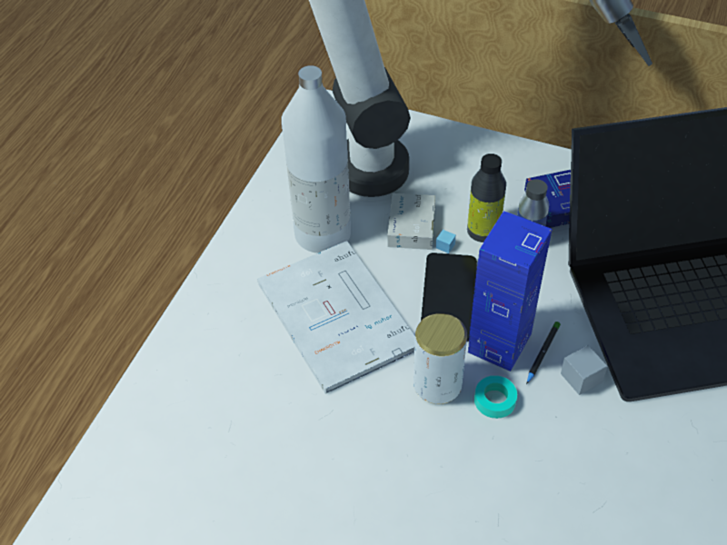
Seen from the camera, of the box near [507, 289] and the cube near [445, 241] the further one is the cube.
Looking through the camera, the phone near [450, 286] is about 5 feet away.
Measured from the camera, the closer of point [322, 315] and point [507, 284] is point [507, 284].
The camera sees point [610, 409] at a depth of 4 feet.
Relative to the camera, point [421, 108] sits at a depth of 6 feet.
Point [675, 26] is at a depth of 5 feet.
